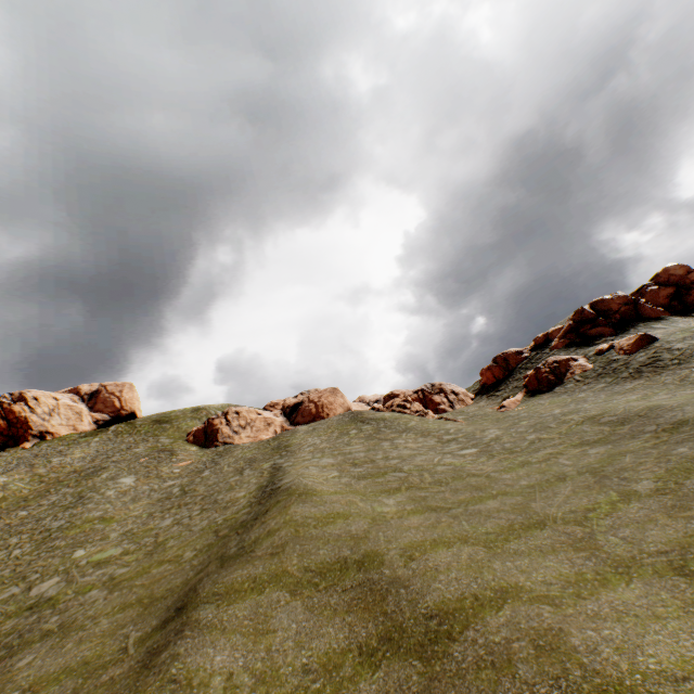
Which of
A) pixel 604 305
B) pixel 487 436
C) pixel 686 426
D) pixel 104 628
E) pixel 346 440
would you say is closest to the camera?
pixel 104 628

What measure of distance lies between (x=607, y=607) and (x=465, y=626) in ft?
9.55

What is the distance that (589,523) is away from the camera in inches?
424

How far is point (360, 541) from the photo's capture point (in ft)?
40.7

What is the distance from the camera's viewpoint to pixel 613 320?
39.6 m

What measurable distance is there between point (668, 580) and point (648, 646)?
2.50 meters

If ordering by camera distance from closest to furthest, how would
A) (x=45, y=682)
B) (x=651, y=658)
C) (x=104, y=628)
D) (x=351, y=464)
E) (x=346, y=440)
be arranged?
(x=651, y=658) → (x=45, y=682) → (x=104, y=628) → (x=351, y=464) → (x=346, y=440)

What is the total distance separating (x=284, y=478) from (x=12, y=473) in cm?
4316

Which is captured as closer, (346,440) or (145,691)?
(145,691)

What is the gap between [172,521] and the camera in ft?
76.0

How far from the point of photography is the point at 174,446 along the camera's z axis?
48.1 meters

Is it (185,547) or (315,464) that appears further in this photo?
(315,464)

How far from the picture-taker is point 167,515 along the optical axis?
2464 centimetres

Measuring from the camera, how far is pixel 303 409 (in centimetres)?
5231

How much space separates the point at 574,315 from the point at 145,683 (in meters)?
49.3

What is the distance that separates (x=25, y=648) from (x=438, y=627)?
50.6 feet

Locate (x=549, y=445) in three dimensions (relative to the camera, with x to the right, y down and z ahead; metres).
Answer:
(11.49, 5.58, 19.72)

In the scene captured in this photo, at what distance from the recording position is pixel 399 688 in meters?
6.84

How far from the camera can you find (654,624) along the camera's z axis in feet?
21.3

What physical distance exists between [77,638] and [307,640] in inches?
381

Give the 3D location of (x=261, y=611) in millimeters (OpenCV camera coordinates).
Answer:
(-2421, 7508, 9867)

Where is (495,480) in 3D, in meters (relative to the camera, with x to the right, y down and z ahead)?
(6.99, 6.33, 16.39)

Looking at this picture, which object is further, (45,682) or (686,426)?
(686,426)
